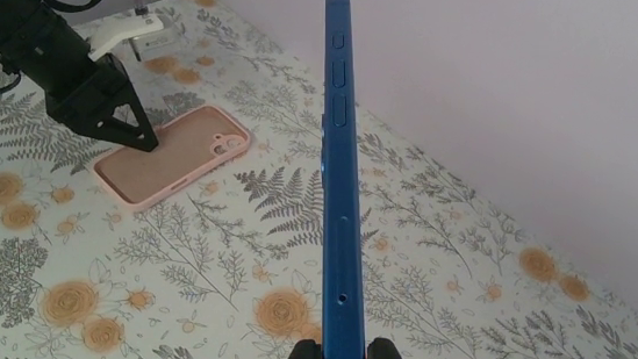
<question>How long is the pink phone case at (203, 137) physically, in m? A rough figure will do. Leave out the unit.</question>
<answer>0.16</answer>
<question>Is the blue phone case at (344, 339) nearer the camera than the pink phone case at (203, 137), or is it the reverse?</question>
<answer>blue phone case</answer>
